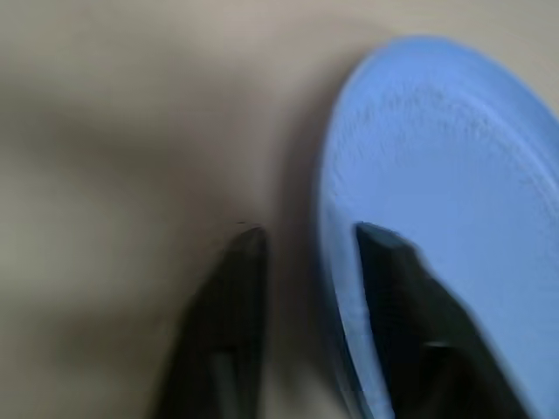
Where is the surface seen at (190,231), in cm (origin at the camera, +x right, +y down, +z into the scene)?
(-2.4, 0.7, 9.9)

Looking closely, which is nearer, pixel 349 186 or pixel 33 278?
pixel 33 278

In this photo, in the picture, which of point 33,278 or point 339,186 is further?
point 339,186

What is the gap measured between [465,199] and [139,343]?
5.86 inches

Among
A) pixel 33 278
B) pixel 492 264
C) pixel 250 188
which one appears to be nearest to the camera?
pixel 33 278

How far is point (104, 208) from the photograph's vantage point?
3.61 inches

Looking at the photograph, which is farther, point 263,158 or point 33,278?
point 263,158

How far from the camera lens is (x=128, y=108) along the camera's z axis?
102mm

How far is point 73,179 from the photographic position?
0.297 feet

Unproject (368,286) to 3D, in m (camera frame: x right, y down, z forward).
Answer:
(0.023, 0.020, 0.087)

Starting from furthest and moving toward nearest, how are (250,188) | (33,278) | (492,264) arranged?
(492,264)
(250,188)
(33,278)

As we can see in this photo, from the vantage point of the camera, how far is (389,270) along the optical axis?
0.249ft

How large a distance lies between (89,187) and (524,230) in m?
0.199

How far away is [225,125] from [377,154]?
2.40 inches

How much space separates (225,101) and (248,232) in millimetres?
54

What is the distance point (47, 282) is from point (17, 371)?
0.064 ft

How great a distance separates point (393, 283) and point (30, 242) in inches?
3.36

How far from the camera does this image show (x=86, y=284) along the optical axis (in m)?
0.085

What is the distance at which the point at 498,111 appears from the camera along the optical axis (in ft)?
0.614

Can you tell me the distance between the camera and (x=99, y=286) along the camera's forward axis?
8.6 cm

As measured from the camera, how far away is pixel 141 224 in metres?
0.095

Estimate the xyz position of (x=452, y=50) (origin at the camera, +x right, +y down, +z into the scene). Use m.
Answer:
(0.087, -0.079, 0.169)

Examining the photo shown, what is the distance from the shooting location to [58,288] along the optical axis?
3.25 inches
